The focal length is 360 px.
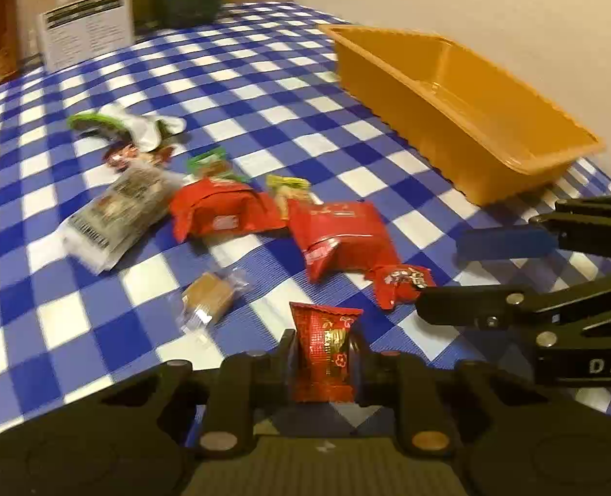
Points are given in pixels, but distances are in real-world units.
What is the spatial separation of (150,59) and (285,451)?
469 mm

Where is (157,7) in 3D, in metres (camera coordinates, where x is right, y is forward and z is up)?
(-0.237, 0.442, 0.376)

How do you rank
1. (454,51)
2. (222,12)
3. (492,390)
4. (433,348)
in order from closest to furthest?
(492,390), (433,348), (454,51), (222,12)

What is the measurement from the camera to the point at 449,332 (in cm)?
18.3

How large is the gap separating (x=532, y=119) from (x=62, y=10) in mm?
592

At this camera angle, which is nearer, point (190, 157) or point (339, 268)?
point (339, 268)

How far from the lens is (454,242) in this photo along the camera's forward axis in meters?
0.231

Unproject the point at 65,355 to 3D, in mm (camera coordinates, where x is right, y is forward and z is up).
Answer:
(-121, 146, -53)

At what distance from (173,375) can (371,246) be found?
0.432 ft

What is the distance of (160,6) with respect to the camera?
1.442 ft

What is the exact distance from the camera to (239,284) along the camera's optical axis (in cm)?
18.8

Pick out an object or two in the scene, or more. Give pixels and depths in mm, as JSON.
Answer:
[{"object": "small red candy", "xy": [323, 354], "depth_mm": 146}]

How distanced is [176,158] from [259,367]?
206 mm

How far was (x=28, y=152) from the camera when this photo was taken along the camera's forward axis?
0.246 meters

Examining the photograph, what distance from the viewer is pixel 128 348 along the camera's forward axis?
15.7 cm

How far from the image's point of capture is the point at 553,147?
1.035 ft

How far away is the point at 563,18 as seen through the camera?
0.313m

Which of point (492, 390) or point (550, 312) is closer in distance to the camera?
point (492, 390)
